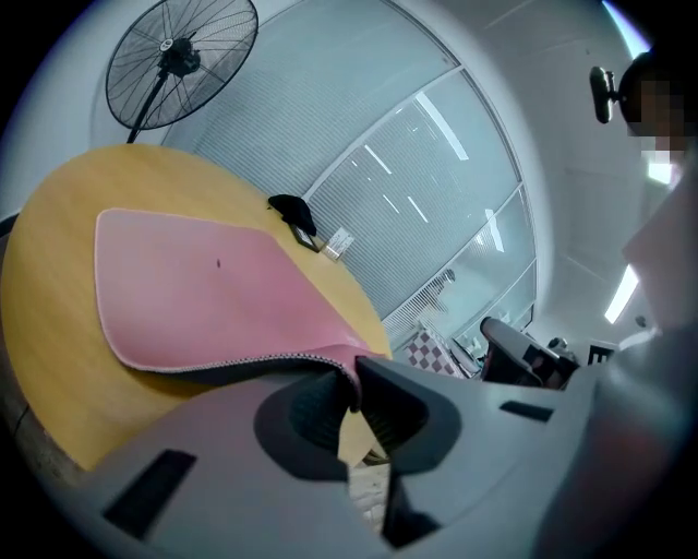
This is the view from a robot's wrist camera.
### Is the spot at (323, 263) or is the spot at (265, 237) the farther one from the camera?
spot at (323, 263)

### Is the spot at (229, 189) or is the spot at (444, 259) the farther one from the camera?
spot at (444, 259)

### Is the spot at (256, 330) or is the spot at (349, 263) the farther one from the camera?
spot at (349, 263)

